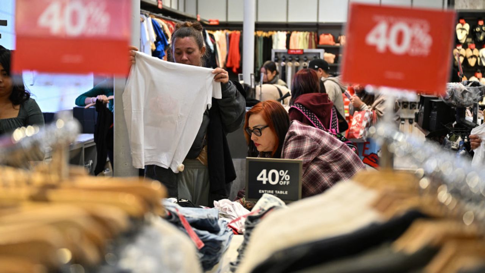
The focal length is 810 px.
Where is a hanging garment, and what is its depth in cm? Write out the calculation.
Location: (165, 109)
Edges: (152, 163), (177, 63)
Size in pixels = √((177 − 152)² + (163 − 63)²) = 103 px
Real size ≈ 53.6 cm
Distance from the camera = focal length × real size ÷ size in pixels = 810 × 53.6 ÷ 103 = 421.5 cm
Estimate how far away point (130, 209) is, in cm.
228.5
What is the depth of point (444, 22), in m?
2.492
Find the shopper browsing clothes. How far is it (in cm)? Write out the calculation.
Location: (212, 129)
Edges: (199, 23), (206, 205)
Size in pixels = √((206 − 199)² + (205 − 23)²) = 182 px
Real size ≈ 97.0 cm
Distance from the camera = focal length × real size ÷ size in pixels = 810 × 97.0 ÷ 182 = 431.7 cm
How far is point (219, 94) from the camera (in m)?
4.254
